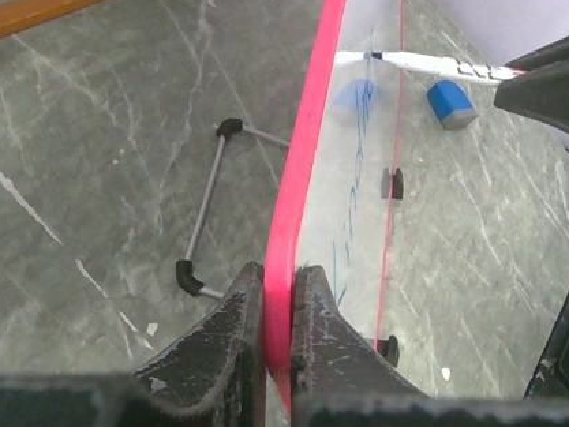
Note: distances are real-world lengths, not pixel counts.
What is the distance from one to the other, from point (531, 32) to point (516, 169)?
22.3cm

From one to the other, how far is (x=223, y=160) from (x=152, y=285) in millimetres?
124

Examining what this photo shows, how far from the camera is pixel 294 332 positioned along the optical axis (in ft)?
0.321

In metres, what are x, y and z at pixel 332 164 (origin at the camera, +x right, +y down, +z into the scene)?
(0.014, -0.015, 0.176)

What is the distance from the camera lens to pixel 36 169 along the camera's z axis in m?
0.387

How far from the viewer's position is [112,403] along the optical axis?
1.39 inches

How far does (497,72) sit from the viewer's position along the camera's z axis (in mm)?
275

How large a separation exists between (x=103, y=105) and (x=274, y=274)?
350mm

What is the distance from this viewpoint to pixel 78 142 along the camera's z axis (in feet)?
1.350

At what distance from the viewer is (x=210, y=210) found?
0.440 m

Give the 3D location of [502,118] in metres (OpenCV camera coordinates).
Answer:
(0.269, -0.118, 0.711)

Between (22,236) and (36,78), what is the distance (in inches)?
4.81

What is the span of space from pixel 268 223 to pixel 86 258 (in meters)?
0.142

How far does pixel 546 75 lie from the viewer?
0.851 ft

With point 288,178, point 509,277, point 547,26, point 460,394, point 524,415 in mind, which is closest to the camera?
point 524,415

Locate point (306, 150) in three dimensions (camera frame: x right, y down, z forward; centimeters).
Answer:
(0.5, -1.5, 14.3)

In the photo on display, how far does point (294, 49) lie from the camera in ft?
1.879

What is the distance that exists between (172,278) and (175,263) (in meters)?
0.011

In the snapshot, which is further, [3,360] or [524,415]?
[3,360]

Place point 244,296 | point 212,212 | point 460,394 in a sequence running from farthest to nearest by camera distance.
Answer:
point 460,394, point 212,212, point 244,296

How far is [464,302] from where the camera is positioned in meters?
0.528

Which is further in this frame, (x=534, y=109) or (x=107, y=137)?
(x=107, y=137)

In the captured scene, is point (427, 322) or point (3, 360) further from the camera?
point (427, 322)
